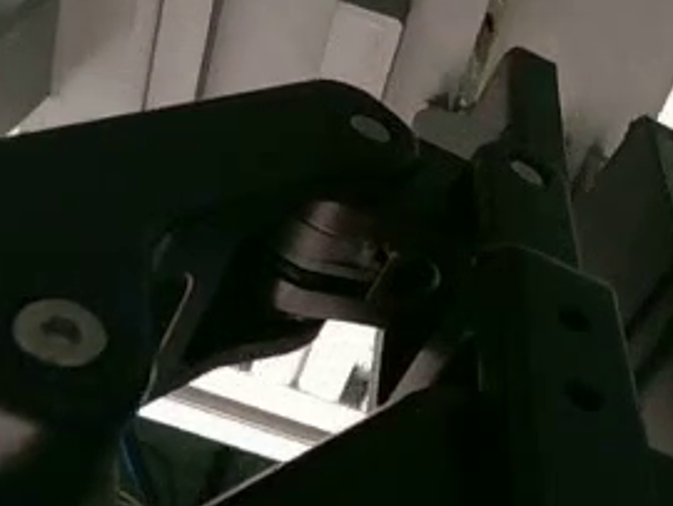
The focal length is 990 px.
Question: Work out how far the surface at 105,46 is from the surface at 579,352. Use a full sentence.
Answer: A straight line from the surface at 105,46 to the surface at 579,352 would be 0.22 m long.

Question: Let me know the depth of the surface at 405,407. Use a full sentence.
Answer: The surface at 405,407 appears at a camera distance of 0.09 m.

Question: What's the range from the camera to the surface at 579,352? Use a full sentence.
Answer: In camera coordinates, the surface at 579,352 has a depth of 0.09 m.

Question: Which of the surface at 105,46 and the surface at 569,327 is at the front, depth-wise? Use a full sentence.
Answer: Measured from the camera, the closer of the surface at 105,46 and the surface at 569,327 is the surface at 569,327.

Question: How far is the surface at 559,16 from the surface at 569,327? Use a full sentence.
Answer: The vector from the surface at 559,16 to the surface at 569,327 has a length of 0.17 m.

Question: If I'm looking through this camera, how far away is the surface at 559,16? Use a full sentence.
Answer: The distance from the camera to the surface at 559,16 is 0.24 m.

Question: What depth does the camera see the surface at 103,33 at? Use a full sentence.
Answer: The image puts the surface at 103,33 at a depth of 0.27 m.

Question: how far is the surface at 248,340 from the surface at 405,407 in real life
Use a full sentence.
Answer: The surface at 405,407 and the surface at 248,340 are 0.03 m apart.

